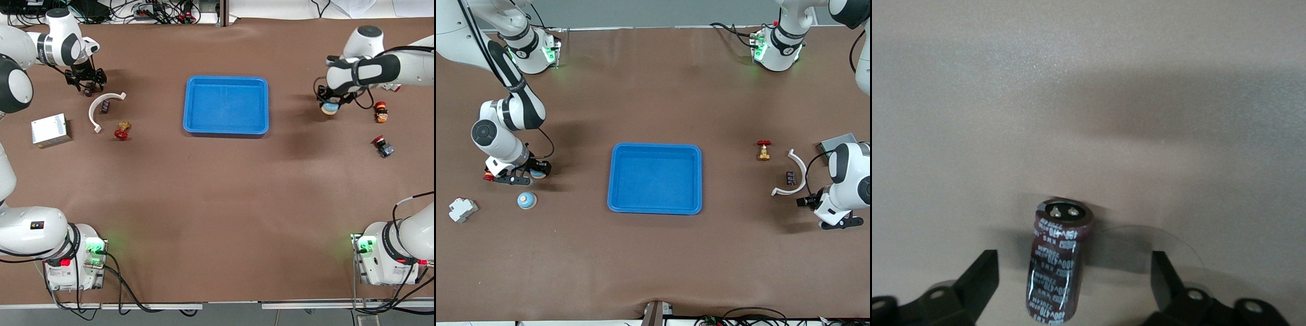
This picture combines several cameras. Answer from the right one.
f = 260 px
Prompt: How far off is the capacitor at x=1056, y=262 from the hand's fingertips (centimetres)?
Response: around 3.9 centimetres

